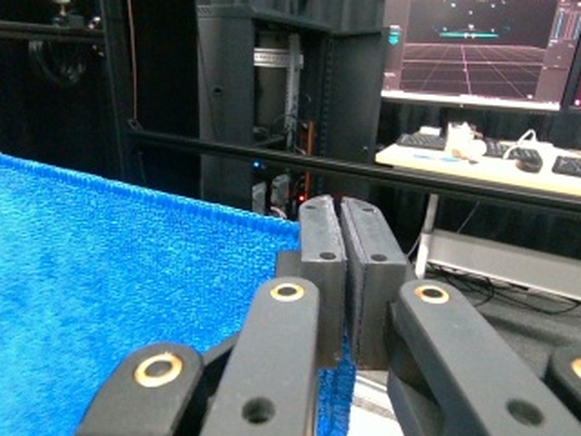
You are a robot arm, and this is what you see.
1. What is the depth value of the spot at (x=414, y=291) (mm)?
72
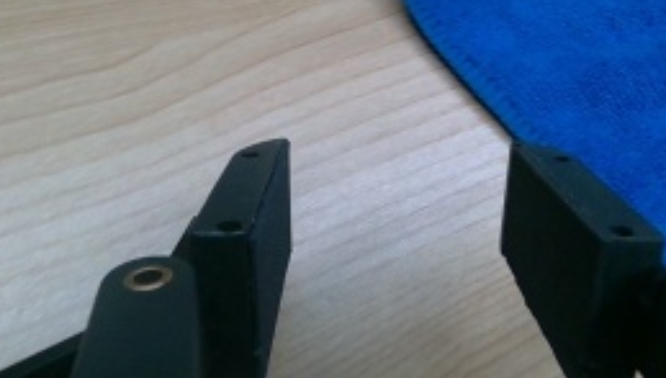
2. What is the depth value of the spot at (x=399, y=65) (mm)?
155
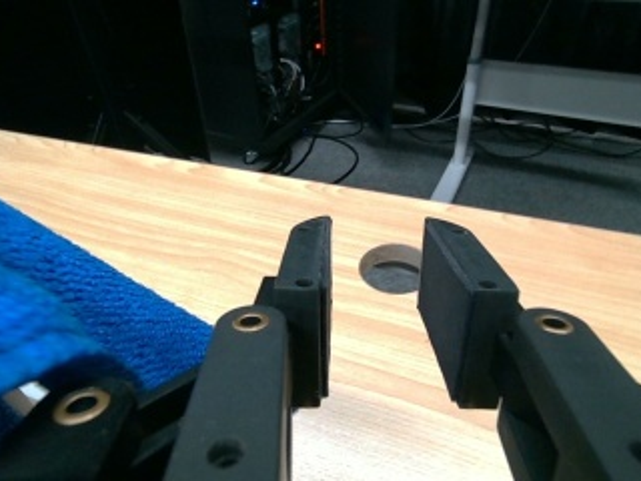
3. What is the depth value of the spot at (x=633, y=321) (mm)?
241
